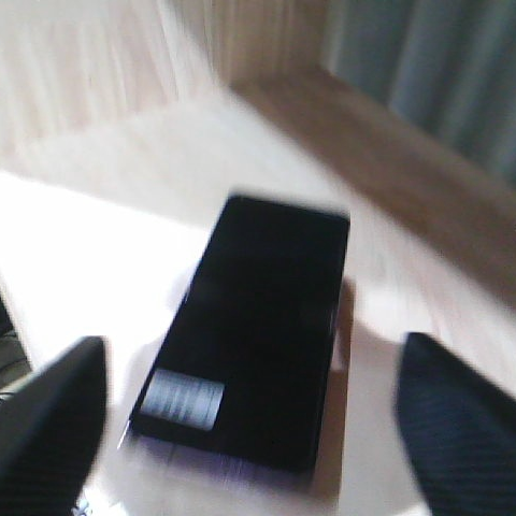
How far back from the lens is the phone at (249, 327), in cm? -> 25.4 cm.
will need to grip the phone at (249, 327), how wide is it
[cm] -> 7.6 cm.
